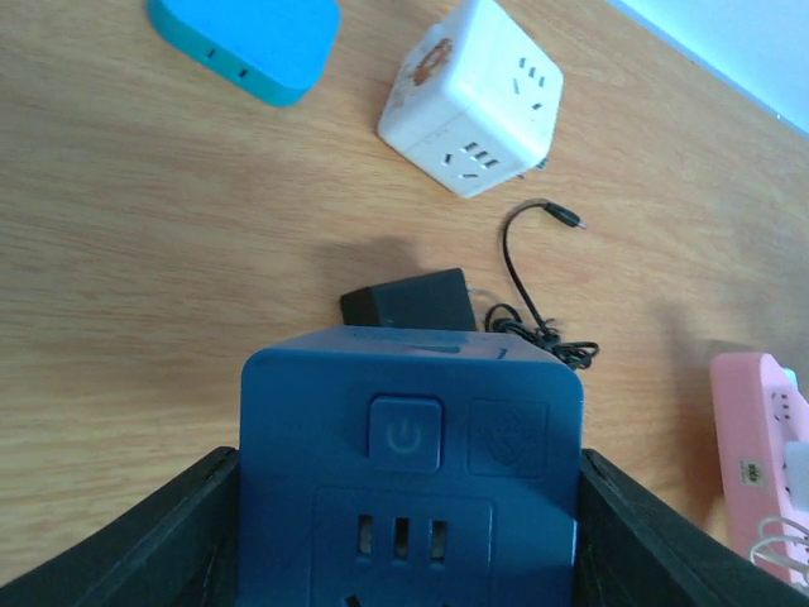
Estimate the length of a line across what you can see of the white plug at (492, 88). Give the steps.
Real size ≈ 7.2 cm
Endpoints: (422, 168), (534, 41)
Size in pixels = sqrt((534 - 422)^2 + (168 - 41)^2) = 169 px
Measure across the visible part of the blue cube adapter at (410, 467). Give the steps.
Real size ≈ 5.7 cm
Endpoints: (241, 465), (580, 471)
Size in pixels = sqrt((580 - 241)^2 + (471 - 465)^2) = 339 px
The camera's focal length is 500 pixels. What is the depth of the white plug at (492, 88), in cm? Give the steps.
Depth = focal length * real size / size in pixels = 500 * 7.2 / 169 = 21.3 cm
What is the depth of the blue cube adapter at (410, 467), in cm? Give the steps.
Depth = focal length * real size / size in pixels = 500 * 5.7 / 339 = 8.4 cm
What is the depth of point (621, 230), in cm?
34.0
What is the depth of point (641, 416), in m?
0.317
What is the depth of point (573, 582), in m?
0.081
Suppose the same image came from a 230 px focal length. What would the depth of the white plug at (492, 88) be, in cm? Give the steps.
Depth = focal length * real size / size in pixels = 230 * 7.2 / 169 = 9.8 cm
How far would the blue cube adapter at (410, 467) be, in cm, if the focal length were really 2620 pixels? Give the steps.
Depth = focal length * real size / size in pixels = 2620 * 5.7 / 339 = 44.1 cm
